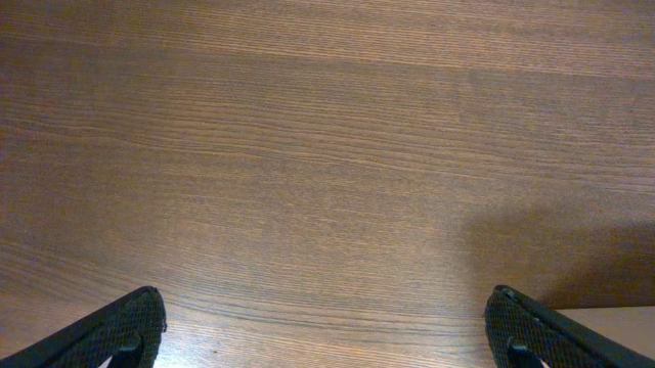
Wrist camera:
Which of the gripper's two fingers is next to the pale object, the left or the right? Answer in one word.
Right
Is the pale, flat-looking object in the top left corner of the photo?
No, it's in the bottom right corner.
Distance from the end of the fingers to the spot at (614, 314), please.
13.6 in
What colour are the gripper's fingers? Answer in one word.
Black
